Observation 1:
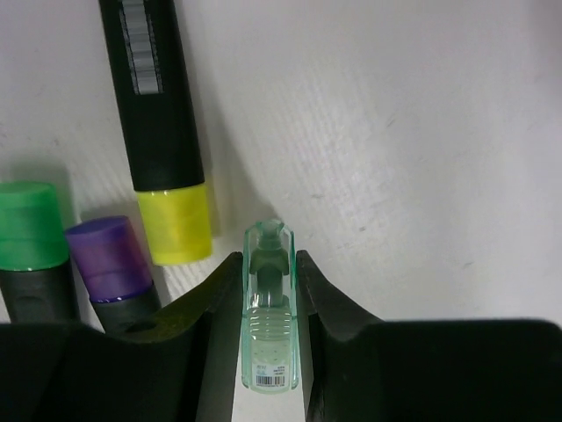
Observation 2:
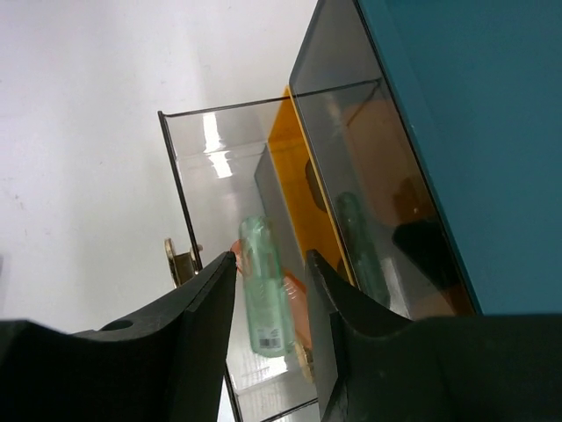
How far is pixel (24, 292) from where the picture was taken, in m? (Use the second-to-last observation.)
about 0.137 m
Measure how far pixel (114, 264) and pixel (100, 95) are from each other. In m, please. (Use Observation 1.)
about 0.065 m
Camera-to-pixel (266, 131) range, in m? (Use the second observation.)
about 0.243 m
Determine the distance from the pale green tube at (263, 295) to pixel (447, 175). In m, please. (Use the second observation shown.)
about 0.085 m
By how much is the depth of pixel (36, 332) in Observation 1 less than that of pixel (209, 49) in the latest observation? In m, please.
0.325 m
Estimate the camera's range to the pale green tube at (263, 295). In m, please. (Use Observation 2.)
about 0.147 m
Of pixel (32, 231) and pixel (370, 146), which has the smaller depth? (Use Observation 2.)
pixel (370, 146)
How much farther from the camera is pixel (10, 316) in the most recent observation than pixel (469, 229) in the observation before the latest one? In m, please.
0.096 m
